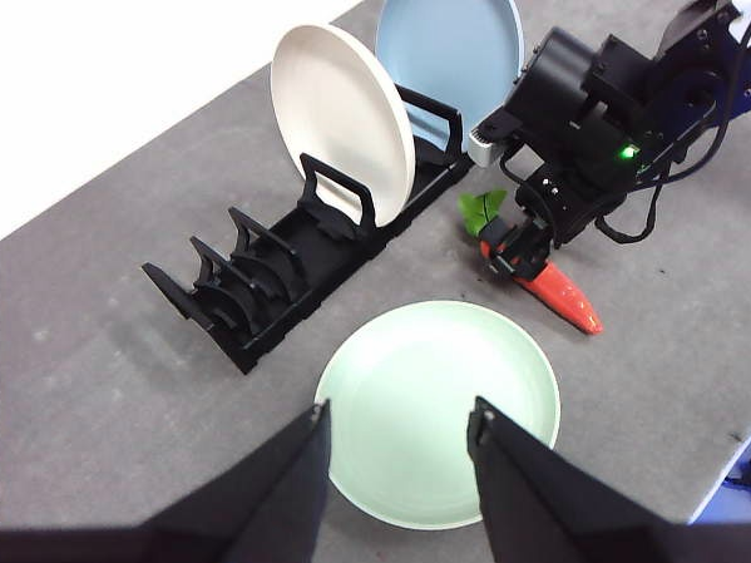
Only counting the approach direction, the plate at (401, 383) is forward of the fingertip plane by 335 millimeters.
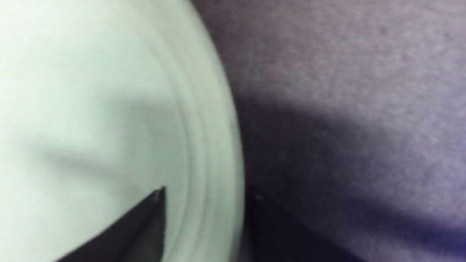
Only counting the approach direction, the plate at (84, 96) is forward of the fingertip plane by 25 millimeters.
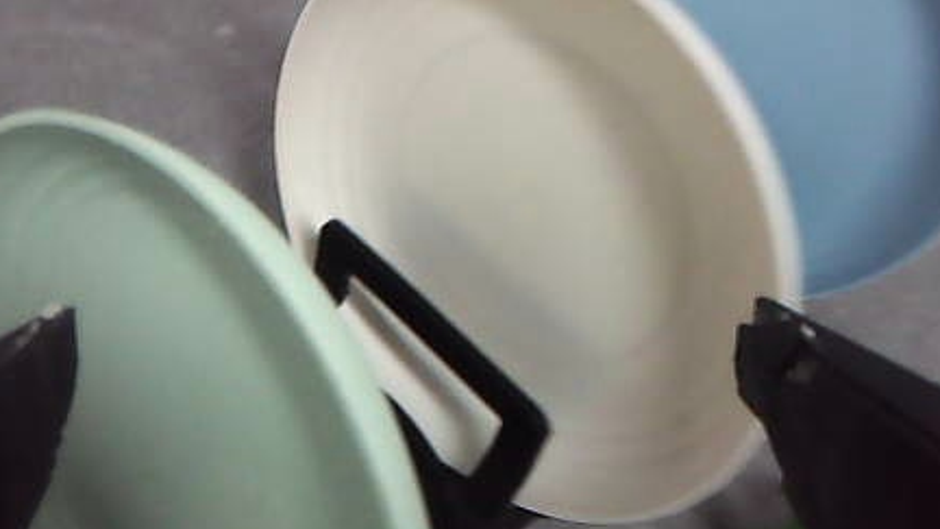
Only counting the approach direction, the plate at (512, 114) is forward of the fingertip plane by 203 millimeters.
